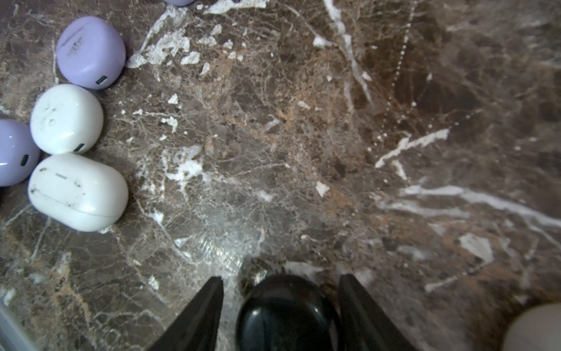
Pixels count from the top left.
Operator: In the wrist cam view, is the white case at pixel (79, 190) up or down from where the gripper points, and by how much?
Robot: up by 2.9 cm
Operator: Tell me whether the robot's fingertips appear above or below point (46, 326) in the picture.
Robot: above
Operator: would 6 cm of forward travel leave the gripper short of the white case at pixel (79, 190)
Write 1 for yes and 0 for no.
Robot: 0
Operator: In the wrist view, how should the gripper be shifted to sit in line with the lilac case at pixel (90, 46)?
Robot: left by 13.2 cm; up by 10.2 cm
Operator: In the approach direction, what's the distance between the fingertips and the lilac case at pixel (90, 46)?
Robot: 9.6 cm
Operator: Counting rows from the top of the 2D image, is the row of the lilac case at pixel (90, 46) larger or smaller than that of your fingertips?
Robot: smaller
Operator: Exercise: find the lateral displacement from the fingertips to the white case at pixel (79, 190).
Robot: left by 11.7 cm
